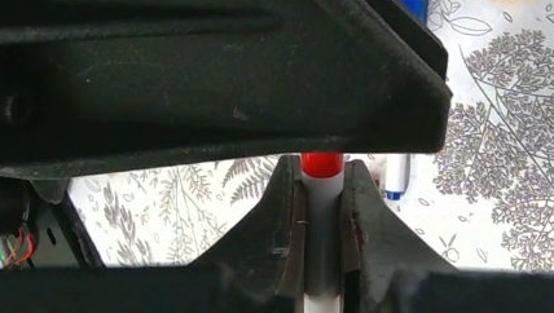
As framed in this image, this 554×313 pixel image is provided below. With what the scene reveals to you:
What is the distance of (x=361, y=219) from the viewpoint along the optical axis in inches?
3.89

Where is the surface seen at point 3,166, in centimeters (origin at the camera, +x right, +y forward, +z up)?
(-4.3, 9.2, -0.1)

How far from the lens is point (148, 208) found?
0.413 m

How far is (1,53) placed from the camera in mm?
92

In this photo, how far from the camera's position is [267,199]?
0.111 metres

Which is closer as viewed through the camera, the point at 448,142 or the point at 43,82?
the point at 43,82

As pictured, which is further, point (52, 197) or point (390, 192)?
point (52, 197)

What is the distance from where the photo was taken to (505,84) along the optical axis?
255 millimetres

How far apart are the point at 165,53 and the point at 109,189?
36.1 cm

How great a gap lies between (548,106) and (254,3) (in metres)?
0.203

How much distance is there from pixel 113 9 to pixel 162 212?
326mm

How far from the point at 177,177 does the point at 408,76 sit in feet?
1.031

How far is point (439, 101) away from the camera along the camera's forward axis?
94 mm

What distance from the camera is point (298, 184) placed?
0.119 m

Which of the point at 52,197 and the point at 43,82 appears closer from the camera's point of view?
the point at 43,82

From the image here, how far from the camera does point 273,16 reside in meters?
0.089

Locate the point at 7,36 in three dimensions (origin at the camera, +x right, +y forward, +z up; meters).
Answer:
(-0.039, 0.085, 0.018)

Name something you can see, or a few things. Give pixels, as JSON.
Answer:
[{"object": "red cap", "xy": [322, 166]}]
